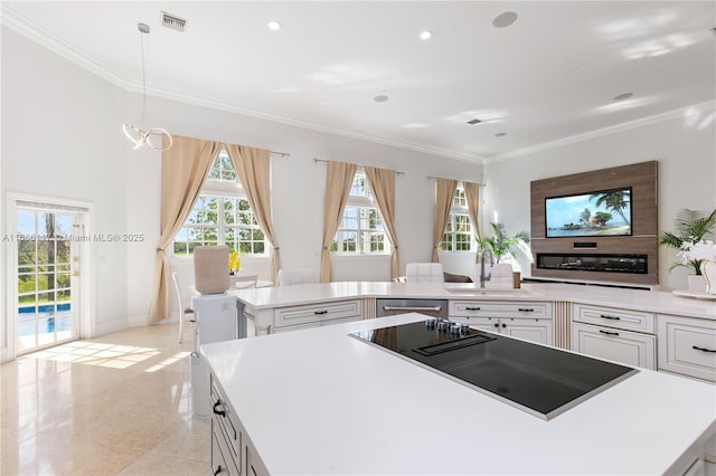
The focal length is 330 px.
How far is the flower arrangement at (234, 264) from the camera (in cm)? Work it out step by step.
Endpoints: (234, 250), (234, 274)
Physical size ≈ 33.8 cm
Size in the image = 274 - 250 = 24 px
Depth = focal length × physical size / size in the image = 330 × 33.8 / 24 = 464.7 cm
